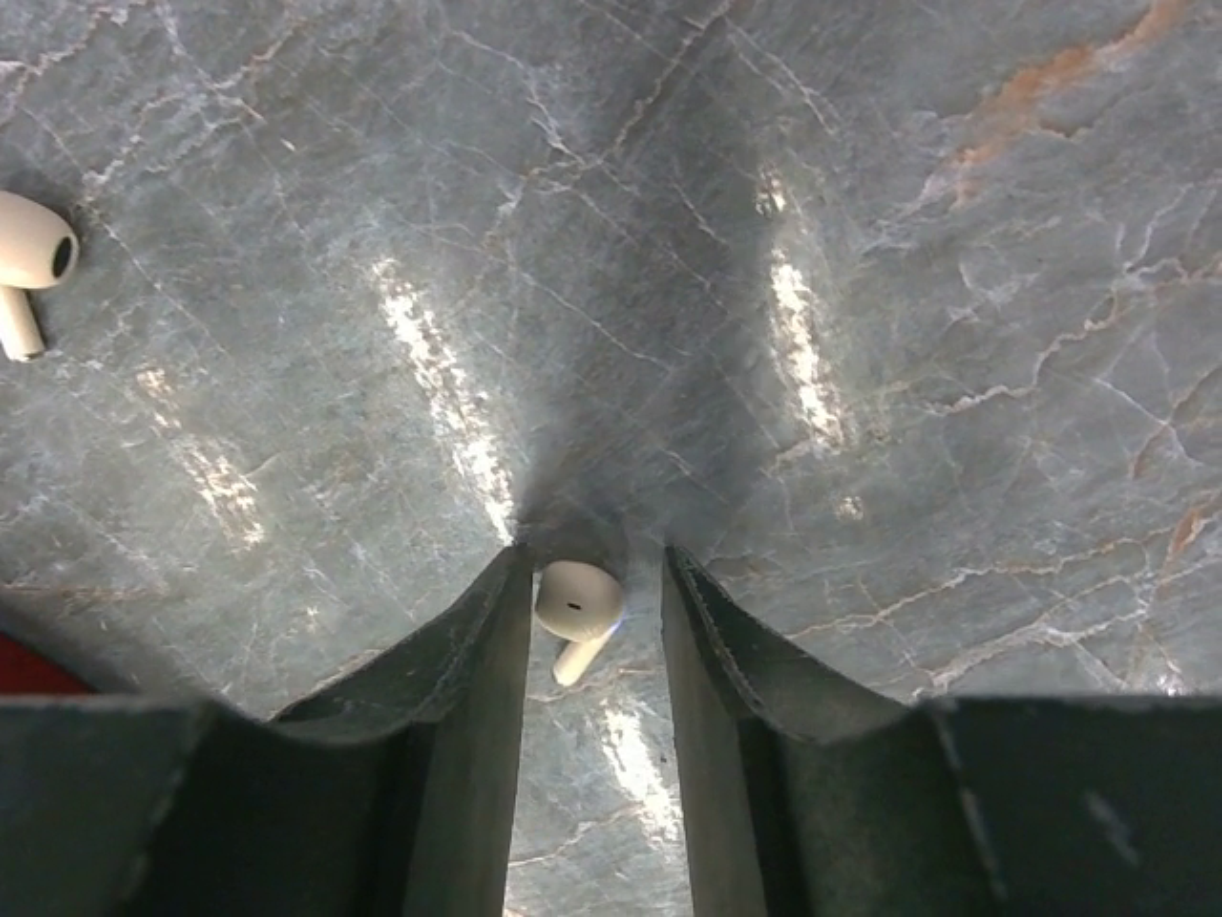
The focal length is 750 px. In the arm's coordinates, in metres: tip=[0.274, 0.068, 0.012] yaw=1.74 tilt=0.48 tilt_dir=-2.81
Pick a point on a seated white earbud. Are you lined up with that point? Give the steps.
Seated white earbud: pixel (579, 602)
Where the gripper would land: (597, 564)
Error right in the picture ~ -0.003 m
Error up in the picture ~ -0.007 m
Picture right, in the arm's axes = (cos(yaw), sin(yaw)) = (cos(1.74), sin(1.74)) = (-0.168, 0.986)
Picture up, in the arm's axes = (-sin(yaw), cos(yaw)) = (-0.986, -0.168)
Move = error right * picture right + error up * picture up = -0.003 * (-0.168, 0.986) + (-0.007) * (-0.986, -0.168) = (0.007, -0.002) m
Goal = tip + move = (0.274, 0.068) + (0.007, -0.002) = (0.281, 0.066) m
Length of the move = sqrt(0.007**2 + (-0.002)**2) = 0.007 m
Lined up (within 0.02 m)? 0.007 < 0.02, so yes
